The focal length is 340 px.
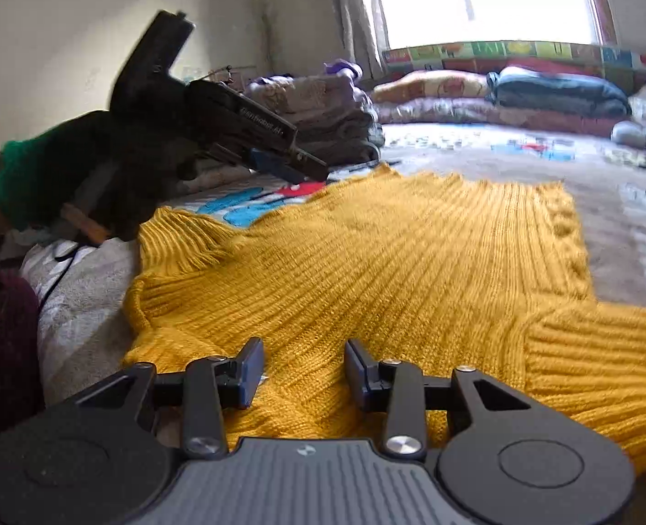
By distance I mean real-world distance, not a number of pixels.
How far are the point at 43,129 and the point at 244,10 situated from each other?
1608 millimetres

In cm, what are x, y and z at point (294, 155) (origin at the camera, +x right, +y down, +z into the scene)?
(-2.1, -7.9, 24.3)

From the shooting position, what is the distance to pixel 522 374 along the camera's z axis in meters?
0.109

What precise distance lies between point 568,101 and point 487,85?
0.356m

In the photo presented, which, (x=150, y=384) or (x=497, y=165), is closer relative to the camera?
(x=150, y=384)

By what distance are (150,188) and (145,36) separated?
0.347 ft

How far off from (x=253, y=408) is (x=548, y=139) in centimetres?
96.7

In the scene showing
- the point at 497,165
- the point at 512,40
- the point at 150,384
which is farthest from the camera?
the point at 512,40

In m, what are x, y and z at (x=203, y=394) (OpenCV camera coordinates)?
(-0.028, 0.032, 0.074)

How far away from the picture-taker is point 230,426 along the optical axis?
4.50 inches

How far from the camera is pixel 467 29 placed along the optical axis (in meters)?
1.388

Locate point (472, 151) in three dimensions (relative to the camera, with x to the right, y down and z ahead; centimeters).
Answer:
(29.3, -21.6, 59.4)

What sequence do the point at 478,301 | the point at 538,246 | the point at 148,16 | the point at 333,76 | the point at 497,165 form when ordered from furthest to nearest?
the point at 148,16, the point at 333,76, the point at 497,165, the point at 538,246, the point at 478,301

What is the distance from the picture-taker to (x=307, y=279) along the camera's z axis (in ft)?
0.700

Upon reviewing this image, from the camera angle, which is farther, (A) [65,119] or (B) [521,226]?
(A) [65,119]

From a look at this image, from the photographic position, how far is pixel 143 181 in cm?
19.9

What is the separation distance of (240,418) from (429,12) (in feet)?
6.810

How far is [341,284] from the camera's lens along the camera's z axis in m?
0.202

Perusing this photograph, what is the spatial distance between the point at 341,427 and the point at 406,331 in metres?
0.058

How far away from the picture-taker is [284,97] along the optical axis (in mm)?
551

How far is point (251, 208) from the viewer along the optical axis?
0.412m

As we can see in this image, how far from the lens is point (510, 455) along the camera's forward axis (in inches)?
1.94

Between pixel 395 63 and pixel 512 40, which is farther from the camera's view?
pixel 395 63
